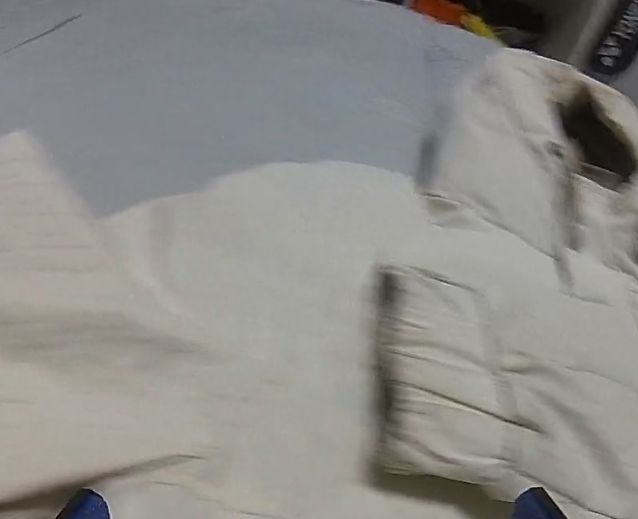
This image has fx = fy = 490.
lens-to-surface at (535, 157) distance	33.4 cm
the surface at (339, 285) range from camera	24.9 cm
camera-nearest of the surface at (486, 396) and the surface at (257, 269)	the surface at (486, 396)
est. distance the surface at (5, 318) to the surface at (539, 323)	24.6 cm
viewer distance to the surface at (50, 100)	40.8 cm
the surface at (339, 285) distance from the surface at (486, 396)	9.6 cm
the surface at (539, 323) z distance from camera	22.9 cm
